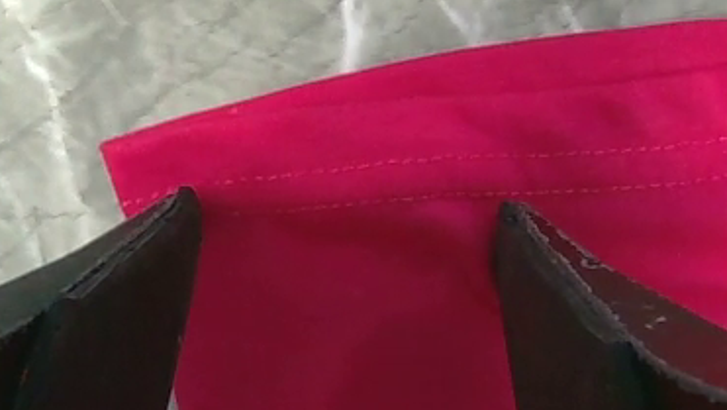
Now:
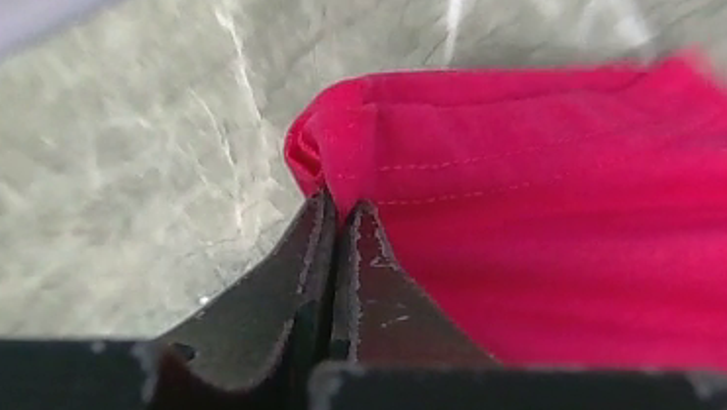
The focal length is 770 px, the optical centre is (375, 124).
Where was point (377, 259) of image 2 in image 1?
on the gripper
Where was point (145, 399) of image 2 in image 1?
on the gripper
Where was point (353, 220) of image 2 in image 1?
on the gripper
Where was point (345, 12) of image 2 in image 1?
[200, 57]
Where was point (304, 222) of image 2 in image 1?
on the gripper
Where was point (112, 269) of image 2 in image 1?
out of view
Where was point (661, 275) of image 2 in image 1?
out of view
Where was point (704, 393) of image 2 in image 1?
on the gripper
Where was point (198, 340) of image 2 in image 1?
on the gripper
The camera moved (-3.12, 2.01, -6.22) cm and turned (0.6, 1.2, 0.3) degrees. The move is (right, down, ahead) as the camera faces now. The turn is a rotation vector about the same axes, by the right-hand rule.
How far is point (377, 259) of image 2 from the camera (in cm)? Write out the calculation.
In image 1: it moves with the camera, so can't triangulate
Estimated depth ≈ 10.9 cm
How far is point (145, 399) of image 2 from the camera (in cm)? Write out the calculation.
In image 1: it moves with the camera, so can't triangulate
Estimated depth ≈ 3.6 cm
